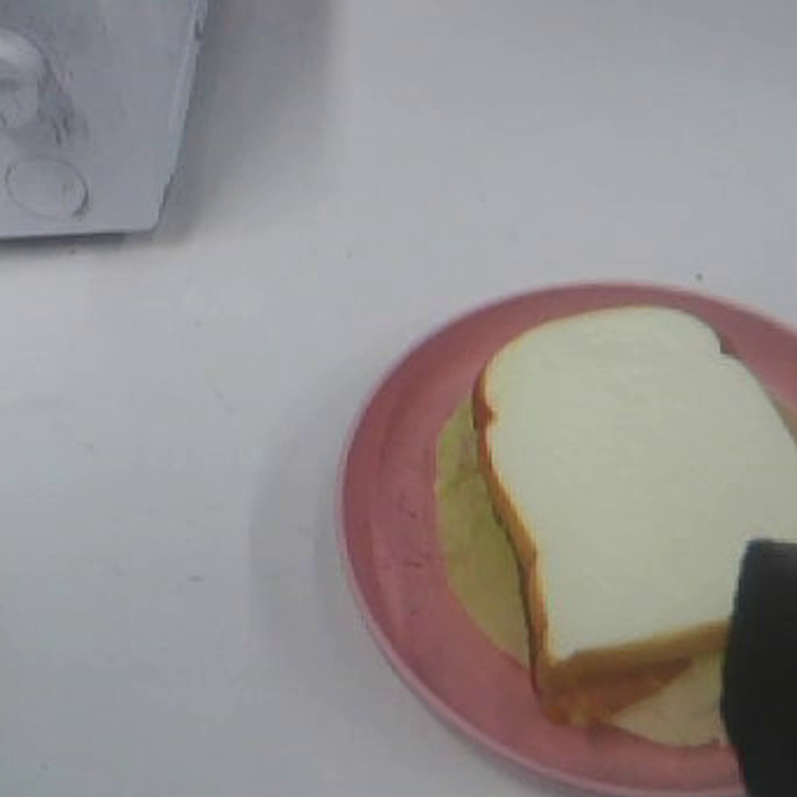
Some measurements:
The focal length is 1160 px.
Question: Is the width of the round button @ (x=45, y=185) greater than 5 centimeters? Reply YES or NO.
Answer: NO

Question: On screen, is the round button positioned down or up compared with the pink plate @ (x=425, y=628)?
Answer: up

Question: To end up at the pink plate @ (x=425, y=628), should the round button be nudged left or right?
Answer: right

